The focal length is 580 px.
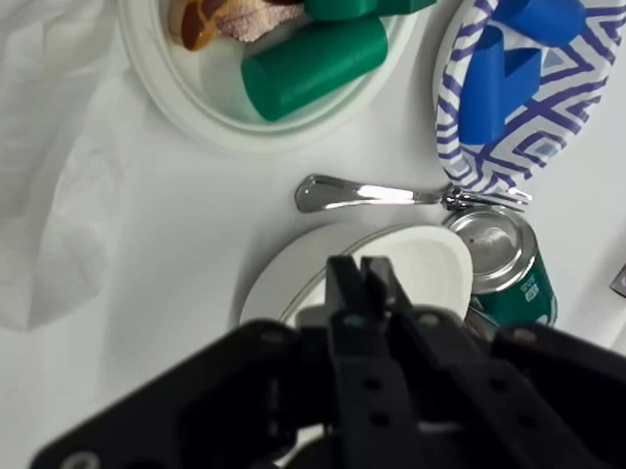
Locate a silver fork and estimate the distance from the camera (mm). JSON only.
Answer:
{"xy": [373, 195], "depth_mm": 354}

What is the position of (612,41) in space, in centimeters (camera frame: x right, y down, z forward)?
(17.6, -11.5, 36.5)

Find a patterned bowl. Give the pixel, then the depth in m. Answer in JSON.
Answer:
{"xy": [566, 114], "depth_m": 0.383}

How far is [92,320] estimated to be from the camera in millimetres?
270

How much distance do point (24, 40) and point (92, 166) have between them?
0.161 ft

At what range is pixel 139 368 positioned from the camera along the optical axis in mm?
303

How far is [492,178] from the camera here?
0.375 meters

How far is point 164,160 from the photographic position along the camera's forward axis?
0.257 m

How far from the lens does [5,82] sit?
6.95 inches

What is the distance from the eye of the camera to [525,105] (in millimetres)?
388

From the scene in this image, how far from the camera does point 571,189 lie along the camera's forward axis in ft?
1.742

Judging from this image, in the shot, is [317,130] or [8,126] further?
[317,130]

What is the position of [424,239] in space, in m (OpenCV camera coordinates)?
(0.053, 0.002, 0.290)

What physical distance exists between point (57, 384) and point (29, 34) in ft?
0.553

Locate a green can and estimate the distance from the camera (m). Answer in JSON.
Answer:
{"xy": [519, 290], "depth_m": 0.421}

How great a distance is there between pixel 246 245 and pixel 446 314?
191mm

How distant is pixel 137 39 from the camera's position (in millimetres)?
208

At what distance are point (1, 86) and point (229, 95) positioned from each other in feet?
0.344

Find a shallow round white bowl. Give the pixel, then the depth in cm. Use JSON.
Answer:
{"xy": [247, 140], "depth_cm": 26.5}

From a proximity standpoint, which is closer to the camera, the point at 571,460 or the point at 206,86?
the point at 571,460

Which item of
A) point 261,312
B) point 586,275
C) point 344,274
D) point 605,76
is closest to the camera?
point 344,274
